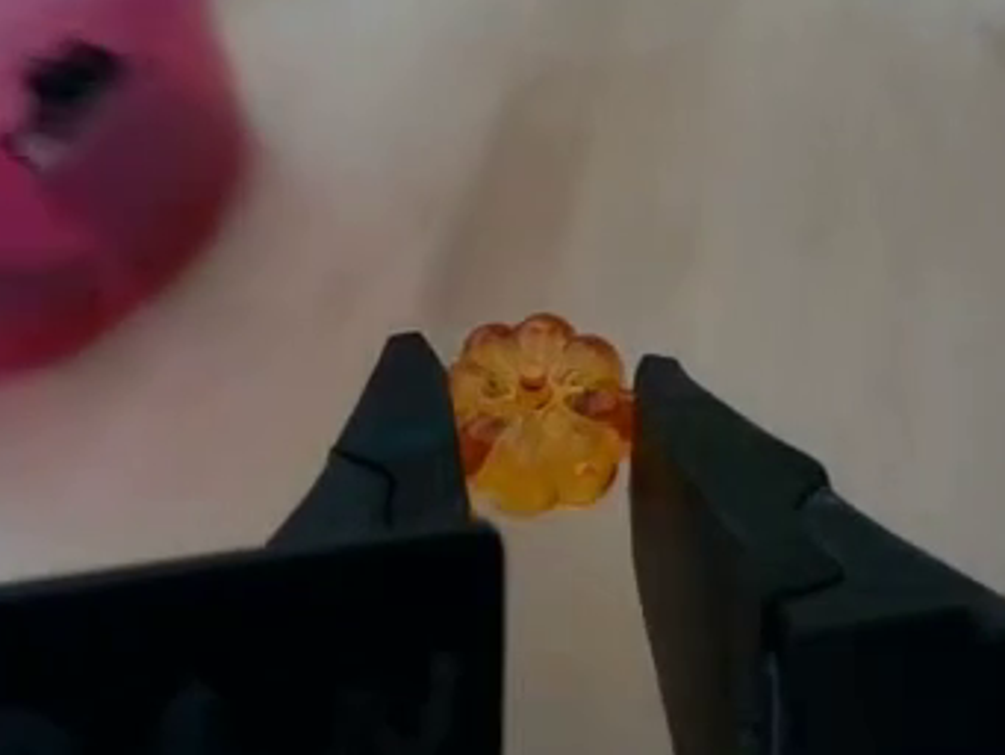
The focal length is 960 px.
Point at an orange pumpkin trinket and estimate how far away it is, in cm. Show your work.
Location: (540, 411)
Edges: (529, 317), (560, 510)
Span in the image = √((560 - 529)² + (510 - 317)²) = 195 px
Actual span ≈ 2.2 cm
Distance = focal length · actual span / span in the image = 960 · 2.2 / 195 = 10.8 cm
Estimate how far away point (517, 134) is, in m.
0.208
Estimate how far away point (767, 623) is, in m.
0.057
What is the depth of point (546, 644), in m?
0.132
